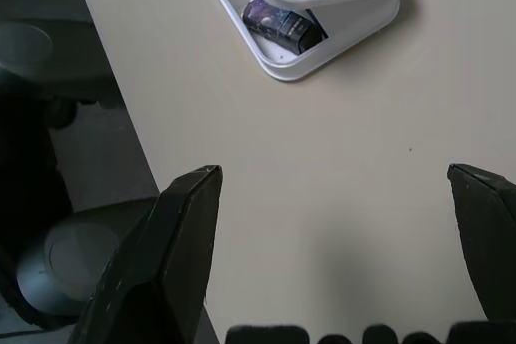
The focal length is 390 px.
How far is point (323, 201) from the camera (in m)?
0.198
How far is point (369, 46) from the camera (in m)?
0.217
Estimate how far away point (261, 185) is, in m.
0.206
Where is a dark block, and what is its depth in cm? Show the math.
Location: (282, 23)
Opposite edges: (245, 9), (316, 44)
Apparent span = sqrt((316 - 245)**2 + (44 - 9)**2) = 79 px
Actual span ~ 4.6 cm
Depth = focal length * actual span / apparent span = 390 * 4.6 / 79 = 22.7 cm
